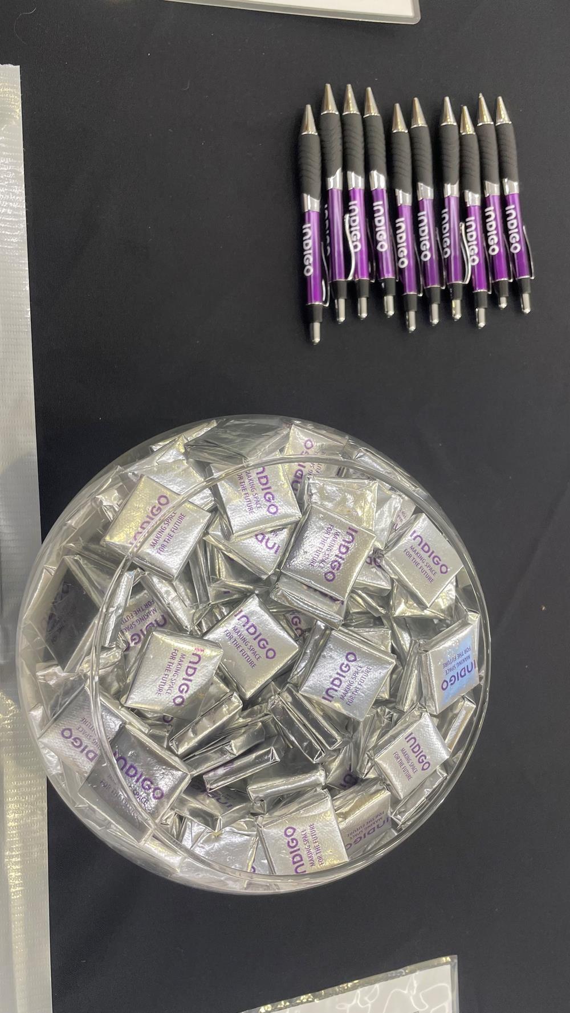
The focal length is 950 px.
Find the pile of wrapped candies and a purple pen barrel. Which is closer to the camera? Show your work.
Pile of wrapped candies: pixel (253, 656), depth ≈ 46.9 cm
Purple pen barrel: pixel (312, 266), depth ≈ 56.1 cm
Compare the depths: 46.9 < 56.1
Closer: pile of wrapped candies
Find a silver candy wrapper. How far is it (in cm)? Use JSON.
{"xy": [136, 781], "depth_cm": 44.6}
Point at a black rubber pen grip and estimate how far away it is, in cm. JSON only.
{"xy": [309, 165], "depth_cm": 56.0}
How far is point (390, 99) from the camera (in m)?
0.586
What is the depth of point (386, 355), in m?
0.584
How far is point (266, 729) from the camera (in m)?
0.494
